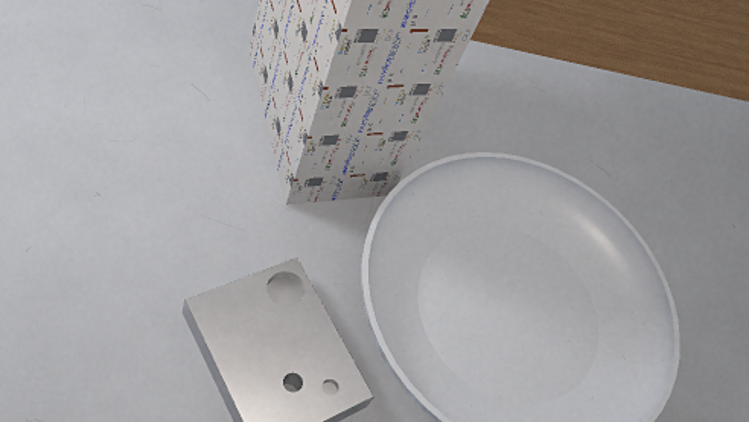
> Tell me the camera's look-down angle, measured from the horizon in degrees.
54°
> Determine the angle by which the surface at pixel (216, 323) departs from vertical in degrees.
90°
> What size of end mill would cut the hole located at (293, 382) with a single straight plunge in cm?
1.3 cm
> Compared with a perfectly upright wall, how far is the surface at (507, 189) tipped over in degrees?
63°
